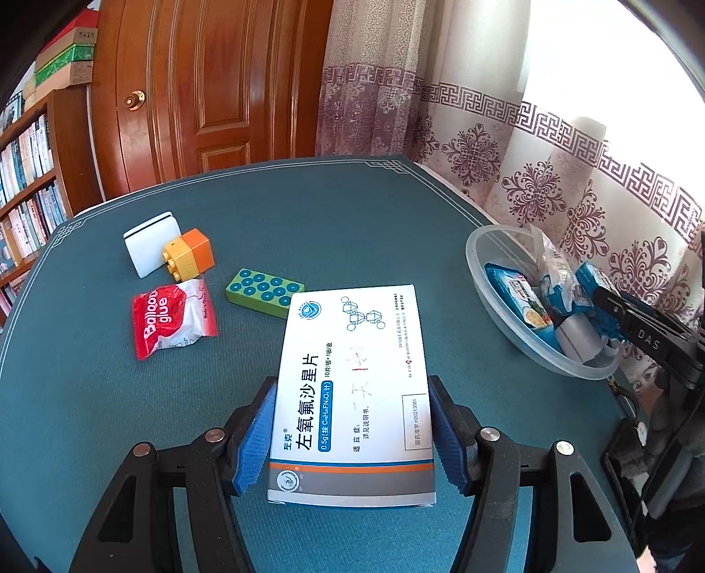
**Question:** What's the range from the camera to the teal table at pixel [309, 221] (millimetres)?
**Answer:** Roughly 309 millimetres.

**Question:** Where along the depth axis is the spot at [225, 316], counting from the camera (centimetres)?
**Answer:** Roughly 20.4 centimetres.

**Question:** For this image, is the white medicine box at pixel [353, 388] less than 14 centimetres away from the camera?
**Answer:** Yep.

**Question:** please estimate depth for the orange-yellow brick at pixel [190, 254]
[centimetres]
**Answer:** Roughly 20.7 centimetres.

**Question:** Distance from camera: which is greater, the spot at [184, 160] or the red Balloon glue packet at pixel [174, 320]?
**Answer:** The spot at [184, 160].

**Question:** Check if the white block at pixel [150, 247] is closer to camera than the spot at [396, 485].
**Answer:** Nope.

